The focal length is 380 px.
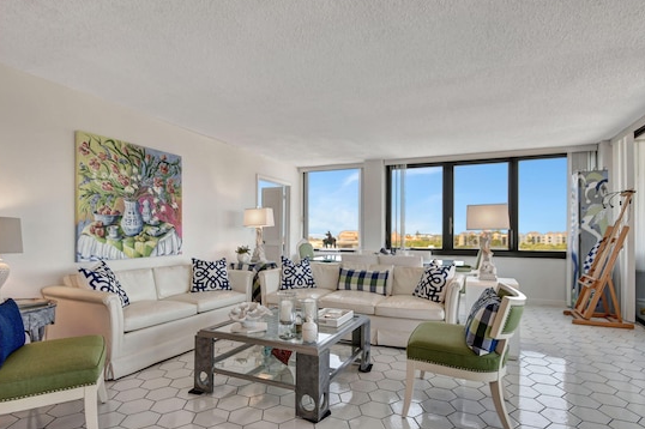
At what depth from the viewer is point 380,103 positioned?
391 cm

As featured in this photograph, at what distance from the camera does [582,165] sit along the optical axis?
5.73 m

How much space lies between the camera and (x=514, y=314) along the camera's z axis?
2204mm

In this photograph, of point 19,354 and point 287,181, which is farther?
point 287,181

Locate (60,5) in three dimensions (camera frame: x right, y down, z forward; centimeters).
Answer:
(-149, -120, 225)

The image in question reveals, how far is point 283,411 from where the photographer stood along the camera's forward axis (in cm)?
246

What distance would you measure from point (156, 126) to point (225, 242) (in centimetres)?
189

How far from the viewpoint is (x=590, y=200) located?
524 cm

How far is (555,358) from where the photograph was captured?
344 cm

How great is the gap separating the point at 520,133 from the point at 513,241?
202 cm

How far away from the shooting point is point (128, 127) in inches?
165

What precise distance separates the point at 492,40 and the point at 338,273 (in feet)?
9.65

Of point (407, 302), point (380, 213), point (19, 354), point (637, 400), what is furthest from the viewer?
point (380, 213)

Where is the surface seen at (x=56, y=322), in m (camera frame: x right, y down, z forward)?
(-2.20, 0.90, 3.25)

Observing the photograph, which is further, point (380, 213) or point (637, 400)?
point (380, 213)

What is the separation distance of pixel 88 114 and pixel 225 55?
1.80 metres

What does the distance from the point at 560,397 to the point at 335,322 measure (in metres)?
1.66

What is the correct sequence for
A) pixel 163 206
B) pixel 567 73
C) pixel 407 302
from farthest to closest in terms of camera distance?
1. pixel 163 206
2. pixel 407 302
3. pixel 567 73

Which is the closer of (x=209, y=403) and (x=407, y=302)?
(x=209, y=403)

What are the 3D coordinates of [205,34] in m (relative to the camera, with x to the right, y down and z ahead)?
(-0.76, -1.18, 2.56)

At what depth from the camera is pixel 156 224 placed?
4.48m

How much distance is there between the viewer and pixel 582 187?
5305mm

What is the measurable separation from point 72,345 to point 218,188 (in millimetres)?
3471
